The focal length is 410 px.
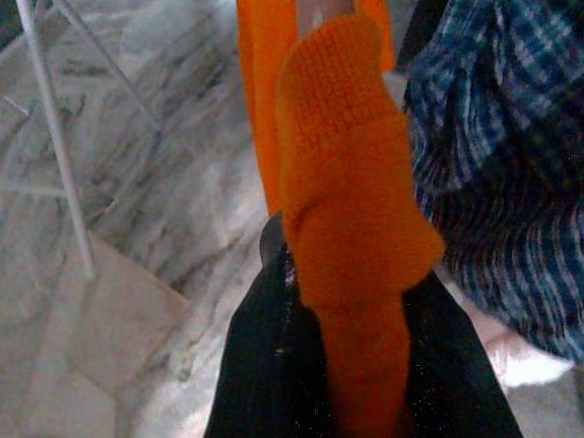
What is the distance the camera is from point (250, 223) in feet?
2.832

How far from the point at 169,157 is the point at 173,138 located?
0.057 metres

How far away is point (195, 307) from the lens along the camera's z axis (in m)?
0.784

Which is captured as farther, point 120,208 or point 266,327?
point 120,208

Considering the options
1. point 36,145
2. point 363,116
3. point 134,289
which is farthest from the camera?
point 36,145

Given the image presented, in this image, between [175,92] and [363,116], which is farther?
[175,92]

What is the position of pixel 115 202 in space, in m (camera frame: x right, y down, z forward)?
(-0.394, -0.037, 0.920)

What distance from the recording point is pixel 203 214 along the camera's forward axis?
34.78 inches

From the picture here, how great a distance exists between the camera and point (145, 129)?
102.9 cm

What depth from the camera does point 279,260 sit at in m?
0.071

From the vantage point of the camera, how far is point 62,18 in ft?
2.225

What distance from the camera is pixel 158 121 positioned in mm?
1040

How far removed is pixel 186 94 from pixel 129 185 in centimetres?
30.7

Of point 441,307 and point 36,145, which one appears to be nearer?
point 441,307

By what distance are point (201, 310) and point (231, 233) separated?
0.166m

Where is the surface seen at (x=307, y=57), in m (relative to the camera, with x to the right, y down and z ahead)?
(0.002, -0.024, 0.060)

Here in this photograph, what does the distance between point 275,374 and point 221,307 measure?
750 mm

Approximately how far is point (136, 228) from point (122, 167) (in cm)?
18.1

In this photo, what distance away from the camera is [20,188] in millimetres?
777

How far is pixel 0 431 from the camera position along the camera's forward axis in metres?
0.711

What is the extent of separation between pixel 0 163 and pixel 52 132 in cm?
46.0

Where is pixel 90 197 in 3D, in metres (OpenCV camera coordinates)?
(-0.455, -0.049, 0.934)

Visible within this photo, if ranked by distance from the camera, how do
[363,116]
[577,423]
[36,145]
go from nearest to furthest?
[363,116] → [577,423] → [36,145]
